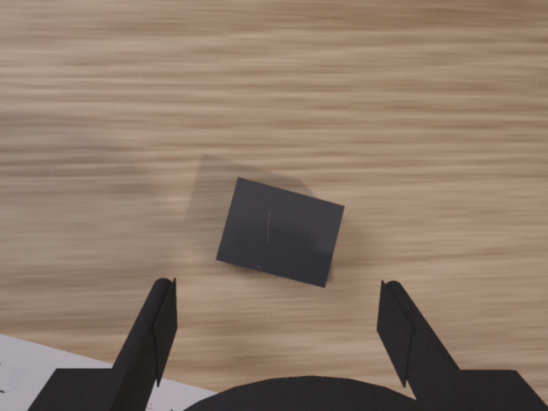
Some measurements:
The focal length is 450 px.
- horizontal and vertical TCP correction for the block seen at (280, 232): Right 0.1 cm; up 2.4 cm
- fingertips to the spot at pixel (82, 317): Left 8.7 cm; down 1.8 cm; forward 2.5 cm
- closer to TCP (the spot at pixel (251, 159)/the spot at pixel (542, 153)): The spot at pixel (251, 159)
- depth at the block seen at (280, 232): 18.8 cm
